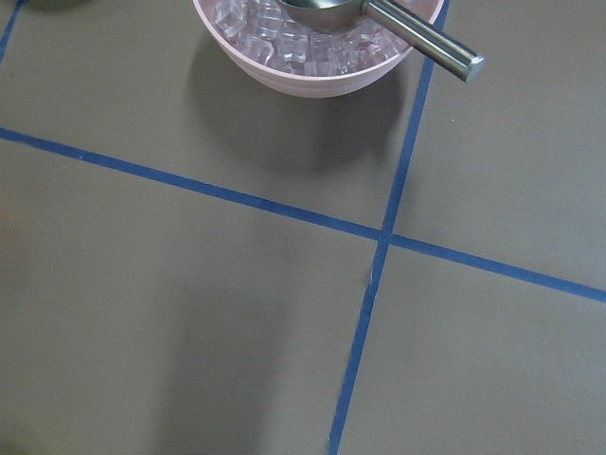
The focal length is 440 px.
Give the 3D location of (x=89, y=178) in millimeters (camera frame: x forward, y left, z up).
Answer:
(399, 196, 43)

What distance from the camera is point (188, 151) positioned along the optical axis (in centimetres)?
40.4

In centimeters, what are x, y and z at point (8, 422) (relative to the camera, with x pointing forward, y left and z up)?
(36.5, 24.8, -16.5)

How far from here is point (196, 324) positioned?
1.245 ft

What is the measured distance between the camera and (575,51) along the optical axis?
0.424 m

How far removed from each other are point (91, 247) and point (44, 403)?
135mm

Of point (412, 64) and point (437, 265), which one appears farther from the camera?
point (412, 64)

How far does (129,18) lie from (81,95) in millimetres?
89

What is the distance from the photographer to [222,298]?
0.383 meters

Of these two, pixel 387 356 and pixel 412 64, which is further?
pixel 412 64

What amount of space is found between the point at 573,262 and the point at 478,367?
128mm

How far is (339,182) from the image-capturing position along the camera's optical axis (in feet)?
1.315

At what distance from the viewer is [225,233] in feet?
1.287

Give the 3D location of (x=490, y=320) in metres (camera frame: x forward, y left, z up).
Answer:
(0.382, -0.162, -0.083)

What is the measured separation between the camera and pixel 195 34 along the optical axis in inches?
16.63

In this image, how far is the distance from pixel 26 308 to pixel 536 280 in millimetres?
448

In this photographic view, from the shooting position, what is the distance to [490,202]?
1.309 ft

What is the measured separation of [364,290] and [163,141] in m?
0.228

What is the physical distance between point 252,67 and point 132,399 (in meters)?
0.288

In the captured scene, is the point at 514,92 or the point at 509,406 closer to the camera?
the point at 509,406

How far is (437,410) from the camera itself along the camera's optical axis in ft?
1.215
